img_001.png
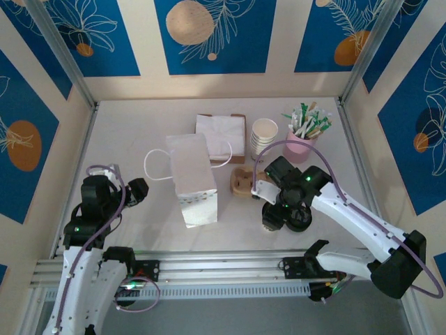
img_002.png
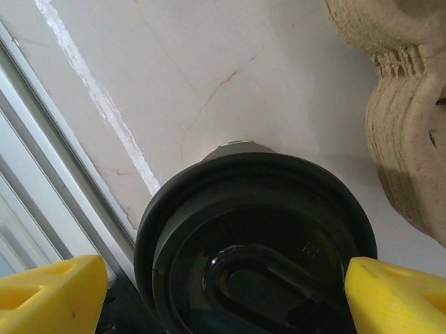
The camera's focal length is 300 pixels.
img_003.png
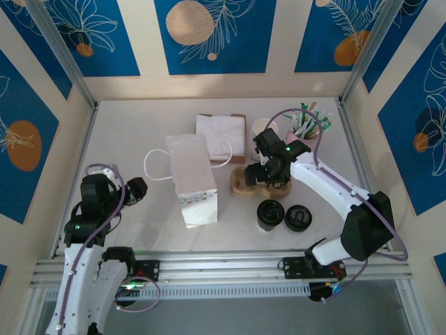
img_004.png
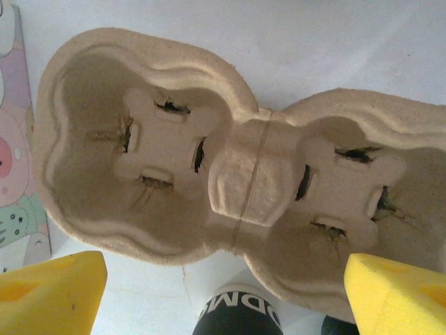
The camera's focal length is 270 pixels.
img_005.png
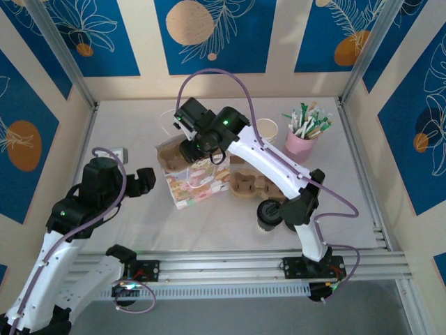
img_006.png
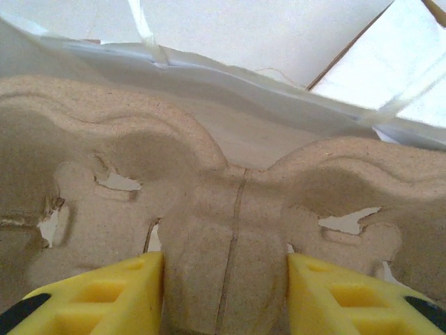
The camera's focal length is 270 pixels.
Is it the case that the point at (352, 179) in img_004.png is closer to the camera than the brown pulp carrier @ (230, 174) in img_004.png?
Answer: no
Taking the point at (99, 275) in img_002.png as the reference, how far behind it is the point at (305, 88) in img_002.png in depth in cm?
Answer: 11.1
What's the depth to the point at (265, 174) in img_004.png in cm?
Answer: 12.1
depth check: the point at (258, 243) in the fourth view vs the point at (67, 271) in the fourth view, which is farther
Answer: point at (258, 243) in the fourth view
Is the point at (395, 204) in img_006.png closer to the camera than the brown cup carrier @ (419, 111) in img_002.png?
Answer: yes
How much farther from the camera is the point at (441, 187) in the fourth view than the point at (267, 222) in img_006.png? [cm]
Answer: 4.0
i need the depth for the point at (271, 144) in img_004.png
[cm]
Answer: 12.0
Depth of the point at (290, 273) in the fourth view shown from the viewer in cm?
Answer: 13.4
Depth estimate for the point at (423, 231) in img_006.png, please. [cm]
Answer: 10.8
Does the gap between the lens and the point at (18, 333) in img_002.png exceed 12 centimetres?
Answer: no
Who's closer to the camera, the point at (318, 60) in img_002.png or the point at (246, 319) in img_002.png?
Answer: point at (246, 319) in img_002.png
